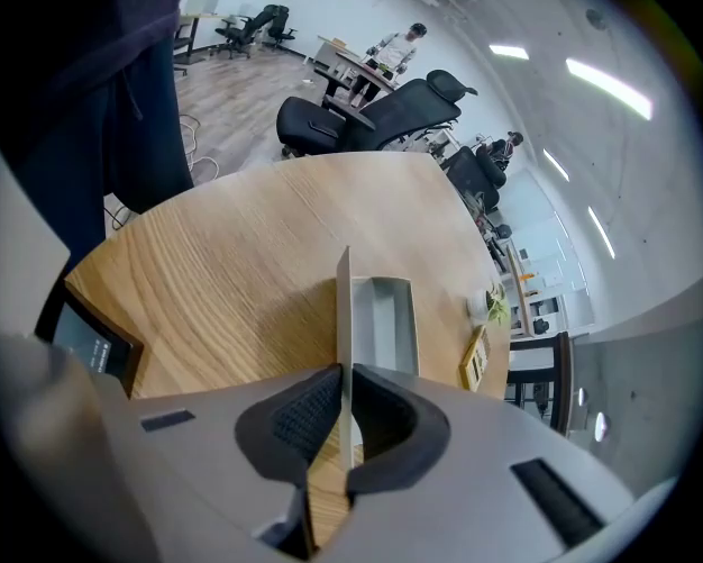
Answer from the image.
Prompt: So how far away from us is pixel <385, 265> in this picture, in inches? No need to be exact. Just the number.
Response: 8

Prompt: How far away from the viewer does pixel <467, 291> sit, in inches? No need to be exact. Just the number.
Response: 14

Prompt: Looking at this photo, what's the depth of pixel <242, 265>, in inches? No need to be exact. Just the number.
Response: 5

